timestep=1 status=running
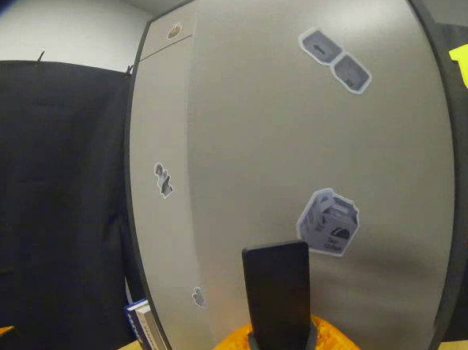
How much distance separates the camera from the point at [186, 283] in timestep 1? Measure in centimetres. 39.7 centimeters
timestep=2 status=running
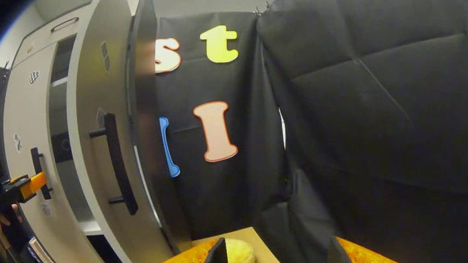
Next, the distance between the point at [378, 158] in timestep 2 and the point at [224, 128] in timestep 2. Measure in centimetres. 73.8 centimeters
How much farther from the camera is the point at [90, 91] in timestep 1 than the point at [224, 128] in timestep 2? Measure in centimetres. 24.5 centimeters
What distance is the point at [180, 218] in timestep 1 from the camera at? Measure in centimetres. 39.0 centimeters
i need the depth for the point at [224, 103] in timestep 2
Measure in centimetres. 105.1 centimeters
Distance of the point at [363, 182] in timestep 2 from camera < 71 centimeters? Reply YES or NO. YES
